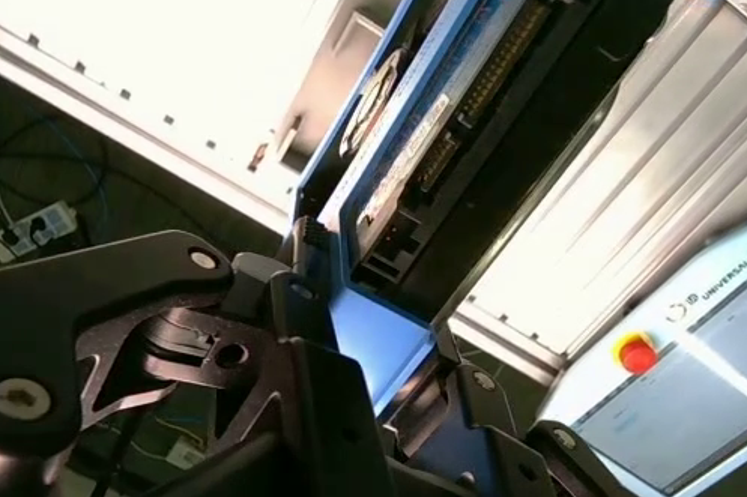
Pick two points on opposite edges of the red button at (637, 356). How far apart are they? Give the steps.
Actual span: about 3.3 cm
Opposite edges: (625, 343), (650, 369)
Apparent span = sqrt((650 - 625)^2 + (369 - 343)^2) = 36 px
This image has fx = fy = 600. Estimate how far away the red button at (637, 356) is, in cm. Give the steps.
Distance = focal length * actual span / apparent span = 600 * 3.3 / 36 = 55.0 cm
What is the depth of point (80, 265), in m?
0.092
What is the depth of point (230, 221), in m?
1.427
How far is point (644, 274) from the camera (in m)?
0.553
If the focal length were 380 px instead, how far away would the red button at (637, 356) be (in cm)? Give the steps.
Distance = focal length * actual span / apparent span = 380 * 3.3 / 36 = 34.8 cm
